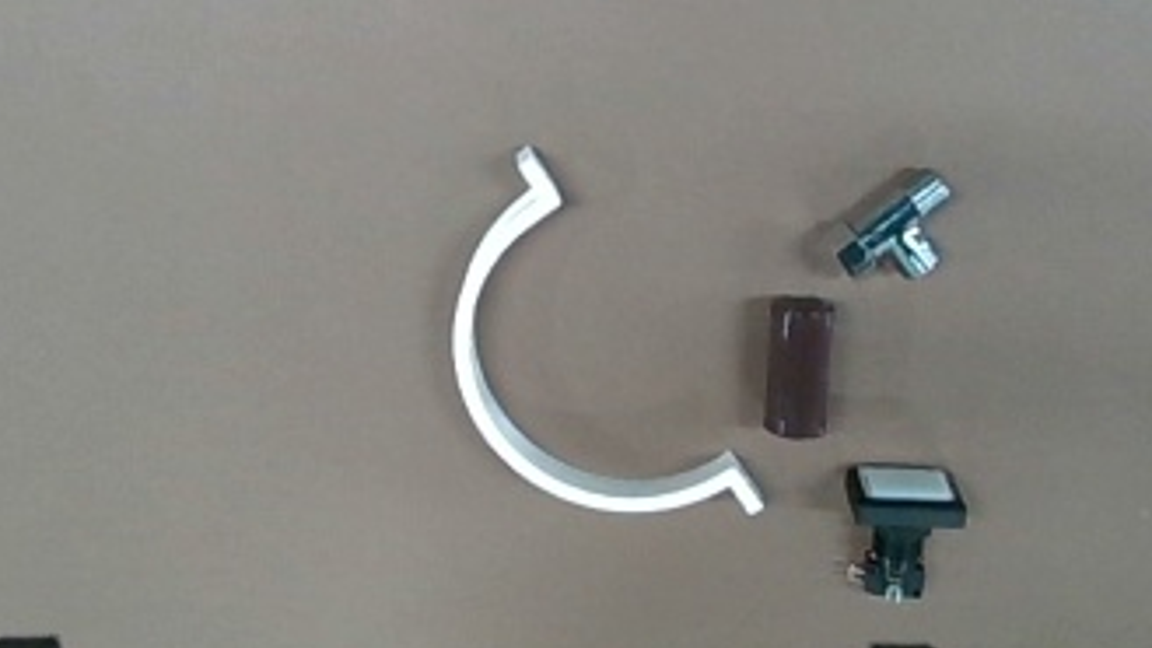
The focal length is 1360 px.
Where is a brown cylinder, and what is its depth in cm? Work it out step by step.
Pixel: (800, 324)
Edges: (796, 436), (801, 300)
Apparent span = √((801 - 796)² + (436 - 300)²) = 136 px
Physical span ≈ 6.4 cm
Distance from the camera = focal length × physical span / apparent span = 1360 × 6.4 / 136 = 64.0 cm
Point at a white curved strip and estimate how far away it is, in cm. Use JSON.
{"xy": [723, 474], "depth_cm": 63.2}
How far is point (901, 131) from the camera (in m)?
0.618
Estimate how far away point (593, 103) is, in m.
0.620
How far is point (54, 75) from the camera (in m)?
0.625
